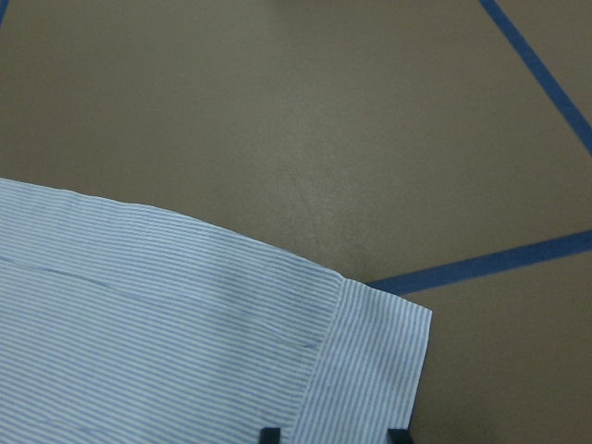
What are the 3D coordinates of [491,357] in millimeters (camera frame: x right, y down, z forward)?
(84, 59, 185)

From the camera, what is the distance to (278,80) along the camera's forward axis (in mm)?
295

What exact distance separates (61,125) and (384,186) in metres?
0.232

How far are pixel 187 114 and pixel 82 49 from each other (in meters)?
0.134

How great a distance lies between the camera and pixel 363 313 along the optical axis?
20.3 centimetres

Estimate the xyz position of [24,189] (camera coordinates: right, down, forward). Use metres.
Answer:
(-0.177, -0.020, 0.278)

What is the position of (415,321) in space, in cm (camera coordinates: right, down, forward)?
(5.5, 4.6, 19.7)

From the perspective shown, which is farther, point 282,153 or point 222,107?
point 222,107

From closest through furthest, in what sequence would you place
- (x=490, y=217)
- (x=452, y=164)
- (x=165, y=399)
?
(x=165, y=399), (x=490, y=217), (x=452, y=164)

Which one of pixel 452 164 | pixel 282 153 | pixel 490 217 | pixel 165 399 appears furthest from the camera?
pixel 282 153

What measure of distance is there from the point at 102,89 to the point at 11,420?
0.225 metres

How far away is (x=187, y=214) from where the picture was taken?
249 millimetres

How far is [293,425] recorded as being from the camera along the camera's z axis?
18.1 cm

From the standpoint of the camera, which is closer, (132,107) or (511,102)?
(511,102)

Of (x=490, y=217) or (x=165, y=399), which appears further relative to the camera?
(x=490, y=217)

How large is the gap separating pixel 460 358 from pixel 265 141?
16.4cm

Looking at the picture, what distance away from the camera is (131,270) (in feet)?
0.767

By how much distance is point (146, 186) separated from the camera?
264 millimetres

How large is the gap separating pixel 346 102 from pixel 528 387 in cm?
18.7

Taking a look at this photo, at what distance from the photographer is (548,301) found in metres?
0.194

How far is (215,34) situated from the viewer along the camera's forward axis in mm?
332

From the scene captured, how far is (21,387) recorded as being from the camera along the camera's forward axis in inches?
8.25

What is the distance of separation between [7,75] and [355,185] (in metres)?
0.304
